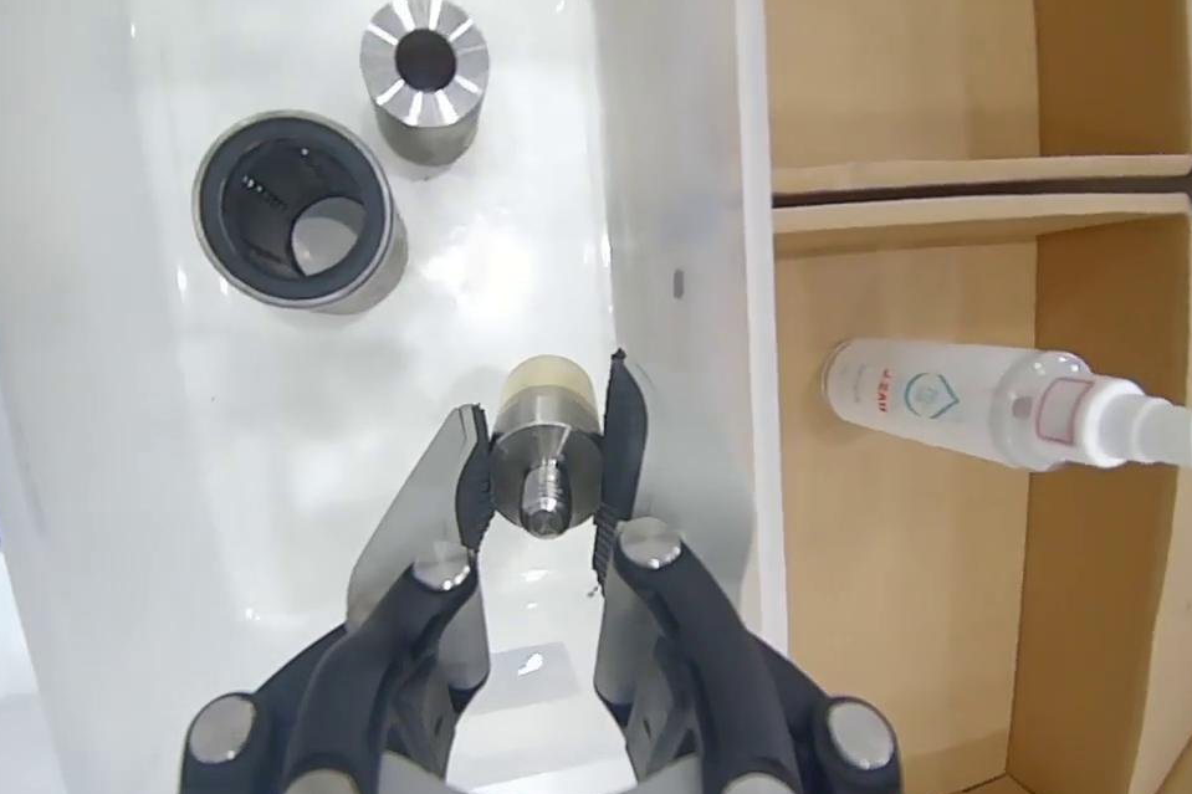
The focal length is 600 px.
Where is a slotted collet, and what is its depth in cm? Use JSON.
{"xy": [425, 73], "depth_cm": 17.6}
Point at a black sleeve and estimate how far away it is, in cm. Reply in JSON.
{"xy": [296, 213], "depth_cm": 21.2}
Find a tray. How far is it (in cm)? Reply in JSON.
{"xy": [229, 547], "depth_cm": 23.3}
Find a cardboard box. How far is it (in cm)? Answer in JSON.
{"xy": [911, 647], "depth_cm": 30.4}
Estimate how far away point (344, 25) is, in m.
0.211
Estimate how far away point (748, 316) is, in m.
0.158
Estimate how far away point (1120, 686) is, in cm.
27.2
